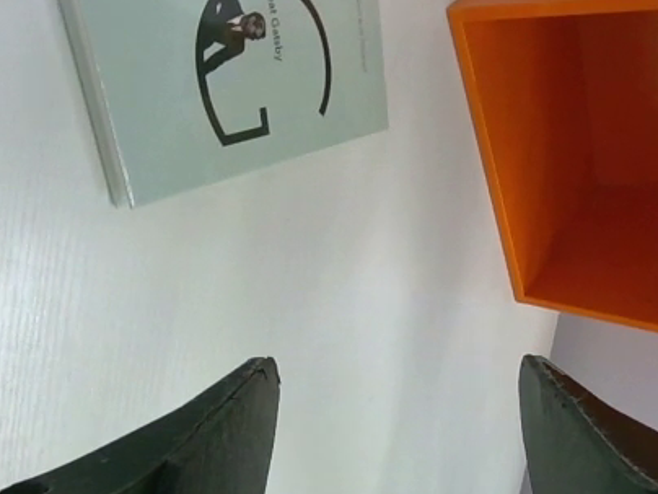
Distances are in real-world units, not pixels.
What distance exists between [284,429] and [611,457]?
16.24 inches

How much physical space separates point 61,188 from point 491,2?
369 mm

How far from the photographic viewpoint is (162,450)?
0.299 ft

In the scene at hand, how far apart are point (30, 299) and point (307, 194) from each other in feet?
0.64

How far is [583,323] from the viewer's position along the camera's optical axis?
2.757 ft

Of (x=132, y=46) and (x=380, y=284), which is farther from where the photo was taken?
(x=380, y=284)

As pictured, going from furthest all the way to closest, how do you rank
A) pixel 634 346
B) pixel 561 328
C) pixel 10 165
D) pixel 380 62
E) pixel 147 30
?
pixel 561 328 → pixel 634 346 → pixel 380 62 → pixel 147 30 → pixel 10 165

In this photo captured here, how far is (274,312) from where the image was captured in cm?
44.8

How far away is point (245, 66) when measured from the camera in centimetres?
37.9

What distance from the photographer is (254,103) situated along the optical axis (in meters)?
0.39

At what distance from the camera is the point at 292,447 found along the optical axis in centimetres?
48.2

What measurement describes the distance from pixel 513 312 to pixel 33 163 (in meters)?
0.56

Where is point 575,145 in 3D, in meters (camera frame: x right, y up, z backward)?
(0.298, 0.122, -0.752)

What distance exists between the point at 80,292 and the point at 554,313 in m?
0.65

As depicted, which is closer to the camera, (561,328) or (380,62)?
(380,62)

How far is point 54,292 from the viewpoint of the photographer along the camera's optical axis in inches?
13.16

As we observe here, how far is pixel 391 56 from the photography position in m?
0.50

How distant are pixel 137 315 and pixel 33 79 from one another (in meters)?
0.13

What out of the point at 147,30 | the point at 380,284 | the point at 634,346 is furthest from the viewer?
the point at 634,346

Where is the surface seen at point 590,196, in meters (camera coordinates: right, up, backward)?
(0.341, 0.066, -0.805)

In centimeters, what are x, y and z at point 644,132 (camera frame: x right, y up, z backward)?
(37.6, 13.7, -73.4)

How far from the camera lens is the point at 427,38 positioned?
0.53 metres
